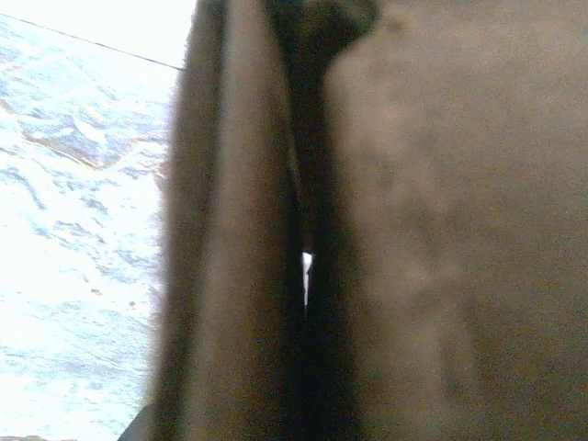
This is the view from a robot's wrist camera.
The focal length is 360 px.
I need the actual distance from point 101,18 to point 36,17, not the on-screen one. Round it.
I'd say 6 centimetres.
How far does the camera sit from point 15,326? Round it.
Roughly 29 centimetres.
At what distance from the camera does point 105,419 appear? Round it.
Close to 30 centimetres.
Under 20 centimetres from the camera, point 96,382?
No
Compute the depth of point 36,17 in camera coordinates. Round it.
35 centimetres or so.
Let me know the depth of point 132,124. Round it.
That's 38 centimetres.
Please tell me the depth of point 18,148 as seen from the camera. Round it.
That's 33 centimetres.
